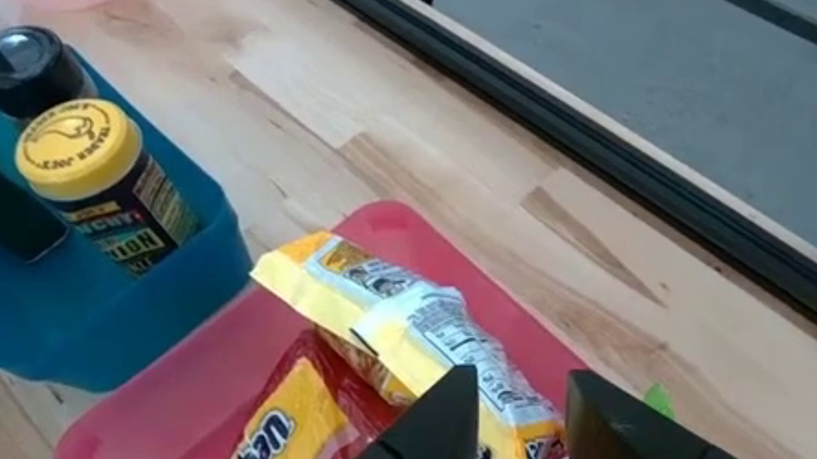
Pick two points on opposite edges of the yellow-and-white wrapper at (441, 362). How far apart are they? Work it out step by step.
Physical size ≈ 11.5 cm
Edges: (304, 237), (542, 454)
Size in the image = √((542 − 304)² + (454 − 237)²) = 322 px
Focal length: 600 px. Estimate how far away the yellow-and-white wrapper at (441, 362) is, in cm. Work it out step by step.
Depth = focal length × physical size ÷ size in the image = 600 × 11.5 ÷ 322 = 21.4 cm
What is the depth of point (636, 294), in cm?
33.8
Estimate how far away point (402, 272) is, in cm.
21.5
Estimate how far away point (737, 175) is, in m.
1.43
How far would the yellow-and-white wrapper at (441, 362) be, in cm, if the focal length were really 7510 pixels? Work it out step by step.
Depth = focal length × physical size ÷ size in the image = 7510 × 11.5 ÷ 322 = 268.2 cm
